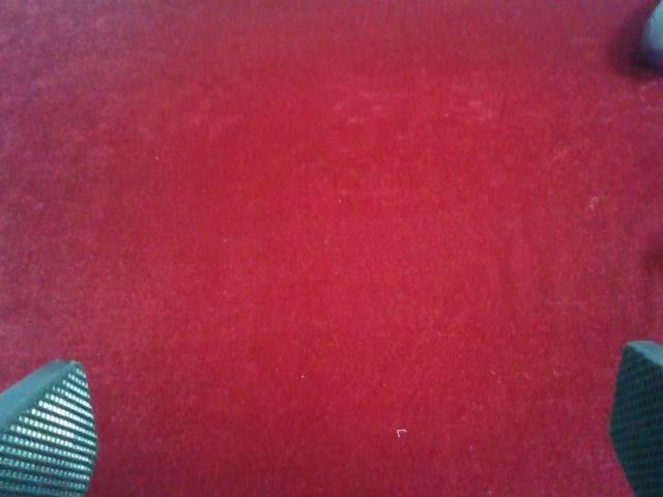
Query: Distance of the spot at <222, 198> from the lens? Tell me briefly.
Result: 45.6 cm from the camera.
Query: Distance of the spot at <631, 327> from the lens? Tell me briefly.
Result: 39.6 cm from the camera.
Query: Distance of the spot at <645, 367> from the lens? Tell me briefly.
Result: 10.8 cm from the camera.
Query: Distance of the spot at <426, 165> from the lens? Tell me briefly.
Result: 47.1 cm from the camera.
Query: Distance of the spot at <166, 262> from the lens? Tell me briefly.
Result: 42.7 cm from the camera.
